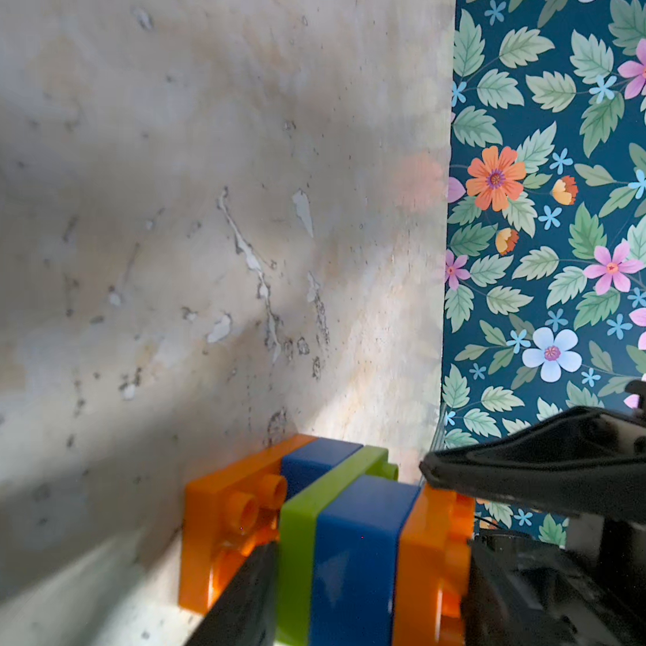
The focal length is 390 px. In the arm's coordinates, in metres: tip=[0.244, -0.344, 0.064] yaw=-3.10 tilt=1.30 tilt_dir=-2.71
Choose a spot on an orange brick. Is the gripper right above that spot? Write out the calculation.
Orange brick: pixel (433, 555)
Going straight down, the gripper lands at: (253, 539)
Gap right in the picture ≈ -0.010 m (measured in the arm's xy plane; from this camera angle, the point appears right of the landing spot)
Gap up in the picture ≈ 0.010 m (measured in the arm's xy plane; from this camera angle, the point appears below the landing spot)
Picture right, in the arm's axes = (cos(yaw), sin(yaw)) = (cos(-3.10), sin(-3.10)) = (-0.999, -0.042)
Picture up, in the arm's axes = (-sin(yaw), cos(yaw)) = (0.042, -0.999)
Move = gap right × picture right + gap up × picture up = -0.010 × (-0.999, -0.042) + 0.010 × (0.042, -0.999) = (0.010, -0.010) m
Goal = tip + move = (0.244, -0.344) + (0.010, -0.010) = (0.254, -0.354) m
Length of the move = √(0.010² + (-0.010)²) = 0.014 m
Lined up (within 0.02 m)? 0.014 < 0.02, so yes
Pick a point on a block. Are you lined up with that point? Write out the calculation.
Block: pixel (360, 522)
Going straight down, the gripper lands at: (253, 539)
Gap right in the picture ≈ -0.007 m (measured in the arm's xy plane; from this camera angle, the point appears right of the landing spot)
Gap up in the picture ≈ 0.013 m
Picture right, in the arm's axes = (cos(yaw), sin(yaw)) = (cos(-3.10), sin(-3.10)) = (-0.999, -0.042)
Picture up, in the arm's axes = (-sin(yaw), cos(yaw)) = (0.042, -0.999)
Move = gap right × picture right + gap up × picture up = -0.007 × (-0.999, -0.042) + 0.013 × (0.042, -0.999) = (0.008, -0.013) m
Goal = tip + move = (0.244, -0.344) + (0.008, -0.013) = (0.252, -0.357) m
Length of the move = √(0.008² + (-0.013)²) = 0.015 m
Lined up (within 0.02 m)? 0.015 < 0.02, so yes
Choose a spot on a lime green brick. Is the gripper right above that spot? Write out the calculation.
Lime green brick: pixel (367, 462)
Going straight down, the gripper lands at: (253, 539)
Gap right in the picture ≈ 0.030 m
Gap up in the picture ≈ 0.011 m
Picture right, in the arm's axes = (cos(yaw), sin(yaw)) = (cos(-3.10), sin(-3.10)) = (-0.999, -0.042)
Picture up, in the arm's axes = (-sin(yaw), cos(yaw)) = (0.042, -0.999)
Move = gap right × picture right + gap up × picture up = 0.030 × (-0.999, -0.042) + 0.011 × (0.042, -0.999) = (-0.030, -0.012) m
Goal = tip + move = (0.244, -0.344) + (-0.030, -0.012) = (0.214, -0.356) m
Length of the move = √((-0.030)² + (-0.012)²) = 0.032 m
Lined up (within 0.02 m)? 0.032 ≥ 0.02, so no
